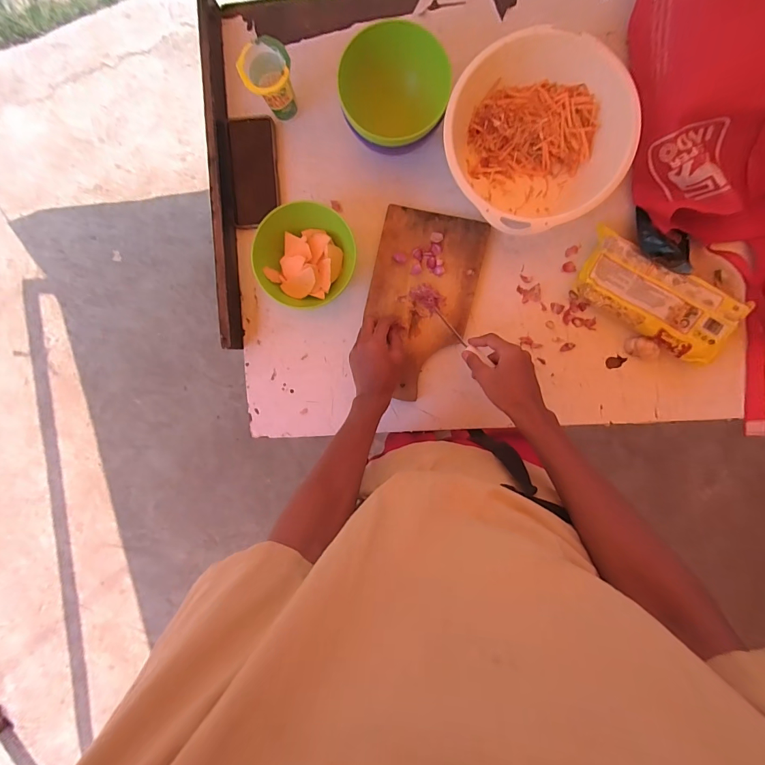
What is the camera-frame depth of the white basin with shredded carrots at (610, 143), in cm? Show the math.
Edges: (542, 26), (542, 232)
Real size across the view ≈ 29.4 cm
Apparent size = 232 - 26 = 206 px
Focal length ≈ 380 px
Distance from the camera = focal length * real size / apparent size = 380 * 29.4 / 206 = 54.2 cm
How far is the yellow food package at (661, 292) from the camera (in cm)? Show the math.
Edges: (585, 261), (728, 340)
Real size across the view ≈ 24.2 cm
Apparent size = sqrt((728 - 585)^2 + (340 - 261)^2) = 163 px
Distance from the camera = focal length * real size / apparent size = 380 * 24.2 / 163 = 56.4 cm
